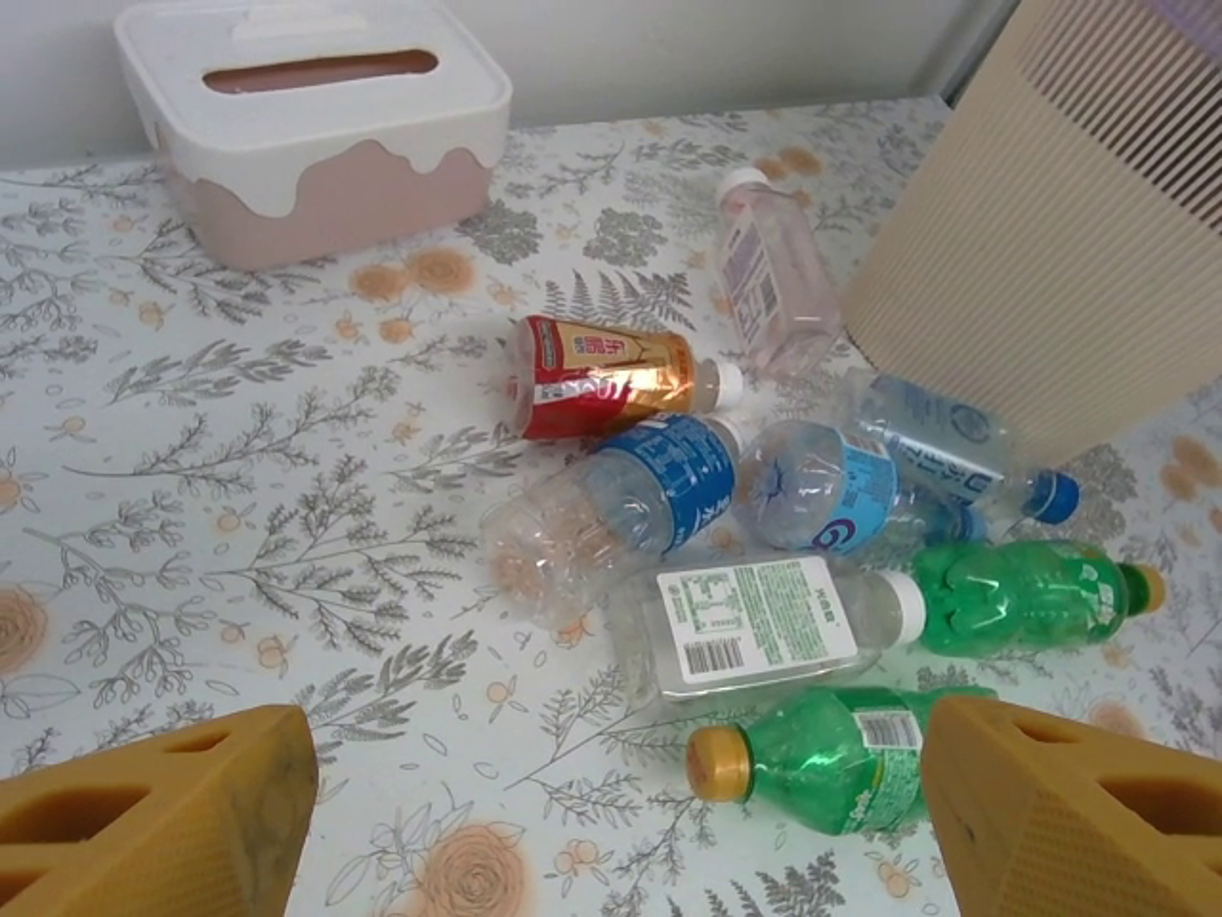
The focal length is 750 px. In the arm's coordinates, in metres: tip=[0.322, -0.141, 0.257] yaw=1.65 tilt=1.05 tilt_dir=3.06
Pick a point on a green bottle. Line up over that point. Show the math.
Green bottle: at (850, 755)
Spot straight below the gripper: (449, 886)
Offset right in the picture ≈ 0.155 m
Offset up in the picture ≈ 0.046 m
Picture right, in the arm's axes = (cos(yaw), sin(yaw)) = (cos(1.65), sin(1.65)) = (-0.079, 0.997)
Picture up, in the arm's axes = (-sin(yaw), cos(yaw)) = (-0.997, -0.079)
Move = offset right × picture right + offset up × picture up = 0.155 × (-0.079, 0.997) + 0.046 × (-0.997, -0.079) = (-0.058, 0.151) m
Target = tip + move = (0.322, -0.141) + (-0.058, 0.151) = (0.264, 0.010) m
Length of the move = √((-0.058)² + 0.151²) = 0.162 m
Lined up before moving (within 0.02 m)? 0.162 ≥ 0.02, so no
